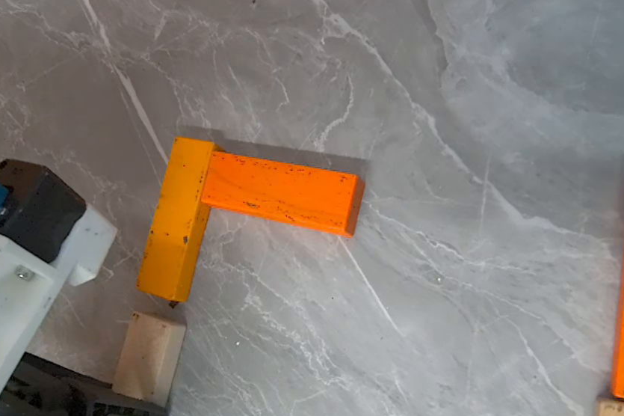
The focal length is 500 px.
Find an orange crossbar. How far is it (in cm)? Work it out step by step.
Location: (283, 192)
Edge pixels: (276, 220), (288, 164)
Apparent size = sqrt((288 - 276)^2 + (220 - 164)^2) = 57 px
Real size: about 2.9 cm
Depth = focal length * real size / apparent size = 500 * 2.9 / 57 = 25.4 cm
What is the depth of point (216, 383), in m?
0.28
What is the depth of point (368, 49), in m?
0.28
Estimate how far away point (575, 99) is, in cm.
24.3
